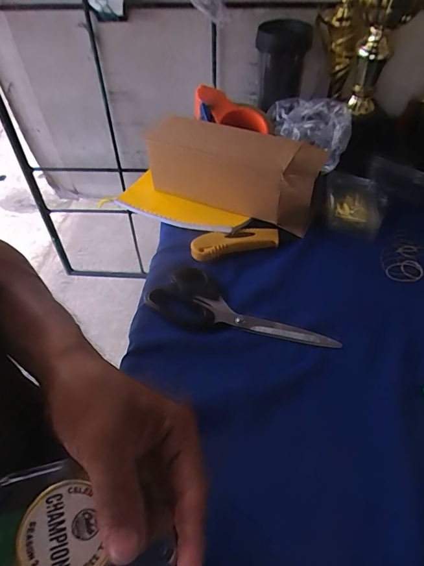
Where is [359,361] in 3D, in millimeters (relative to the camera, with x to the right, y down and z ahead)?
(157, 84, 410)

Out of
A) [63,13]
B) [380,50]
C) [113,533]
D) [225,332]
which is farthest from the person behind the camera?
[63,13]

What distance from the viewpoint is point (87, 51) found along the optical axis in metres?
0.677

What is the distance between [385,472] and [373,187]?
1.291 feet

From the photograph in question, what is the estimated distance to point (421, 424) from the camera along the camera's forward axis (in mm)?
367

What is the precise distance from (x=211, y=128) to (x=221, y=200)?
0.101 metres

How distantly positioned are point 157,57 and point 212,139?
26.1 cm

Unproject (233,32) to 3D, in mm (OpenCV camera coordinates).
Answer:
(35, -418, 644)

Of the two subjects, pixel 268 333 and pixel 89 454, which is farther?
pixel 268 333

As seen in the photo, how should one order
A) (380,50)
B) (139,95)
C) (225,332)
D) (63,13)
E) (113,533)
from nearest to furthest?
(113,533)
(225,332)
(380,50)
(63,13)
(139,95)

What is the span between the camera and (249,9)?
0.579 m

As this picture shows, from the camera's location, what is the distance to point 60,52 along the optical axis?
2.226 ft

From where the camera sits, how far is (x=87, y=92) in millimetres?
730

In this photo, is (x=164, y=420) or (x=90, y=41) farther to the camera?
(x=90, y=41)

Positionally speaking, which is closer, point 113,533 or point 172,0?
point 113,533

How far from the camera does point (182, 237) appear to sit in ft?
1.741

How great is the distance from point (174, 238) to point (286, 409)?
0.883 feet

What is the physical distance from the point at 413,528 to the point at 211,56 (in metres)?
0.711

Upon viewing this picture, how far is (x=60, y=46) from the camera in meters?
0.671

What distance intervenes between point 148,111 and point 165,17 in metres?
0.168

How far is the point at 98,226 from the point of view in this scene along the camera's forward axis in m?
1.951

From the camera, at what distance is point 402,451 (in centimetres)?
35.9

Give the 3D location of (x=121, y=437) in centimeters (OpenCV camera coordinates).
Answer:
(-4.9, 8.4, 20.9)
